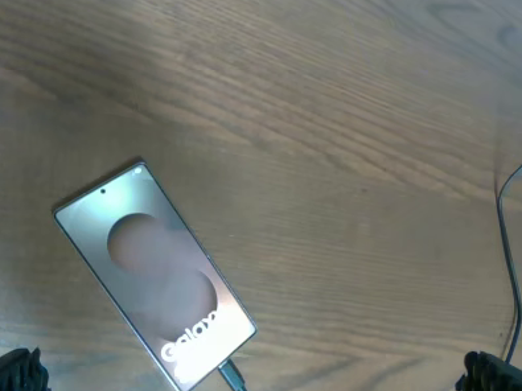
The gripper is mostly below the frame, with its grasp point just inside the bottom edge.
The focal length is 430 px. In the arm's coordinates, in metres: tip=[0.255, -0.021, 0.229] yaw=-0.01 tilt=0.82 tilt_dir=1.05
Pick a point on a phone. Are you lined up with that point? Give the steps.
Phone: pixel (124, 229)
Spot straight below the gripper: (103, 339)
Offset right in the picture ~ 0.007 m
Offset up in the picture ~ 0.079 m
Picture right, in the arm's axes = (cos(yaw), sin(yaw)) = (cos(-0.01), sin(-0.01)) = (1.000, -0.010)
Picture up, in the arm's axes = (-sin(yaw), cos(yaw)) = (0.010, 1.000)
Move = offset right * picture right + offset up * picture up = 0.007 * (1.000, -0.010) + 0.079 * (0.010, 1.000) = (0.008, 0.079) m
Target = tip + move = (0.255, -0.021) + (0.008, 0.079) = (0.263, 0.058) m
Distance to move = sqrt(0.008**2 + 0.079**2) = 0.079 m
Lined up (within 0.02 m)? 0.079 >= 0.02, so no
